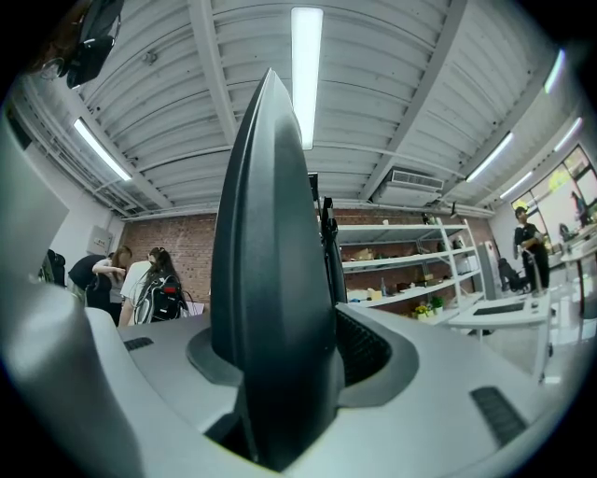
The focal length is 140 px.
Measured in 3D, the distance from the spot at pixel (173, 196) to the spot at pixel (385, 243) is 4.17 m.
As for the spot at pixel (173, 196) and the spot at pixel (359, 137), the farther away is the spot at pixel (173, 196).
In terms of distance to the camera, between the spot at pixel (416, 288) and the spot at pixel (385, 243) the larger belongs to the spot at pixel (385, 243).
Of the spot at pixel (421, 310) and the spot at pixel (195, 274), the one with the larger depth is the spot at pixel (195, 274).
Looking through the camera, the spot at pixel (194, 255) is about 2.00 m away.
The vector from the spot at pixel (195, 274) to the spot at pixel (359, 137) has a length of 3.07 m.
